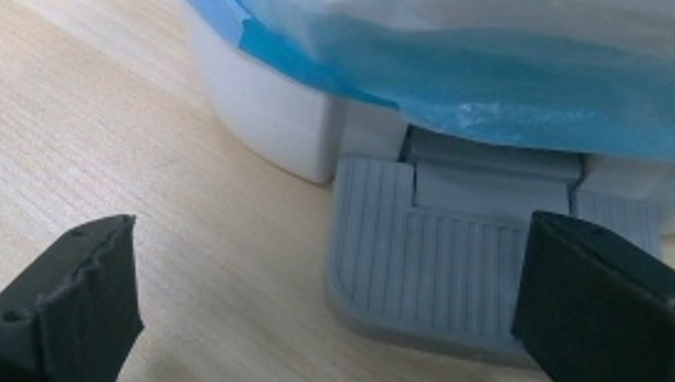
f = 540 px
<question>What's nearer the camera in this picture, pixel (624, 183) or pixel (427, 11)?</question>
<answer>pixel (427, 11)</answer>
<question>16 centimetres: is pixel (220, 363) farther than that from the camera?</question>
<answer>no</answer>
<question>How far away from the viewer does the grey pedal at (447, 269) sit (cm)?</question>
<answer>around 11.3 centimetres</answer>
